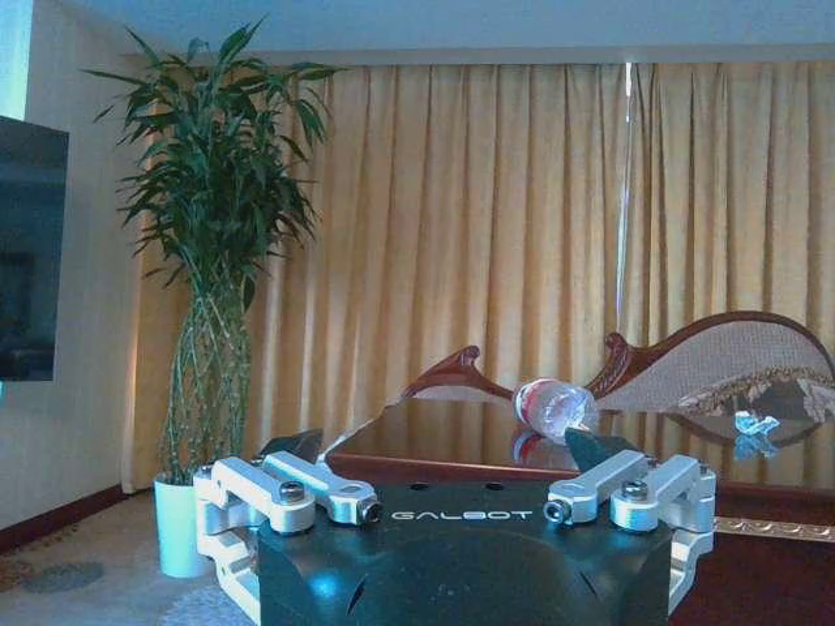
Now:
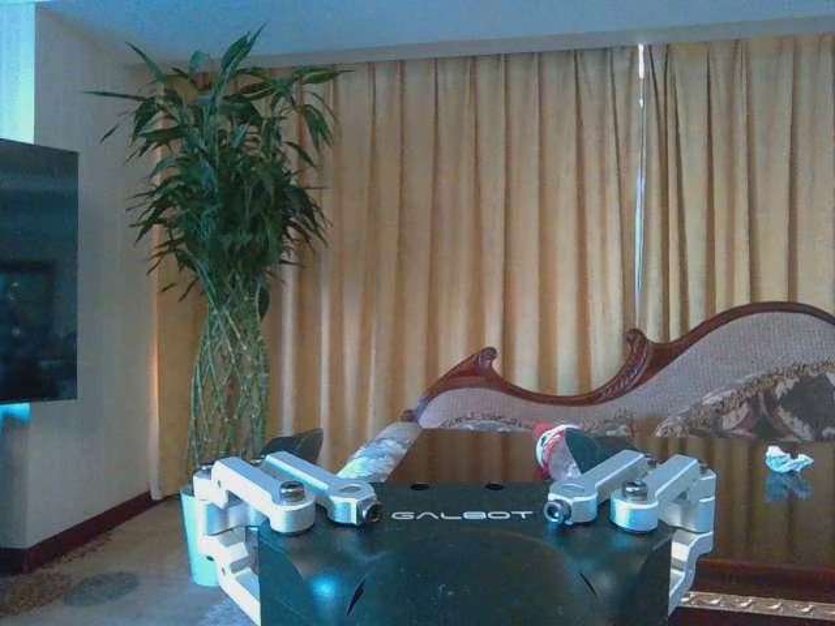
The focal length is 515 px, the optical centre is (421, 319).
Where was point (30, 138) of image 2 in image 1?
[20, 116]
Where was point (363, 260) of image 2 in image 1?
[350, 258]
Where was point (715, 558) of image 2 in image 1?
hidden
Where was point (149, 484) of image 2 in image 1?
[120, 475]
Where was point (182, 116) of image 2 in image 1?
[176, 102]
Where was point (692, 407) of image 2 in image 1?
[668, 409]
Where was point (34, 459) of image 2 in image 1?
[3, 442]
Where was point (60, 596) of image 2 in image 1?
[22, 583]
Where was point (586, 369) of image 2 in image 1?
[566, 372]
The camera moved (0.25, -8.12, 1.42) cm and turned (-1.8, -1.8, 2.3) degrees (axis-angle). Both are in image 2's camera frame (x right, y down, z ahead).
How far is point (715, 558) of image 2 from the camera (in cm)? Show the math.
In image 1: hidden, so can't triangulate
Estimated depth ≈ 41.7 cm
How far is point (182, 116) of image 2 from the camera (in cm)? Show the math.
In image 1: (176, 102)
Lens distortion: small
Corrected for the turn = (176, 102) rotated by (1.8, 1.8, -2.3) degrees = (184, 96)
Parallax in y = 96 − 116 = -20 px
Pixels from centre = 96 − 319 = -223 px
Depth = (focal length × move down − pixels from centre × move ahead) ÷ parallax = (515 × (-8.12) − (-223) × 1.42) ÷ (-20) = (-4181.8 − (-316.66)) ÷ (-20) = -3865.14 ÷ (-20) = 193.3 cm
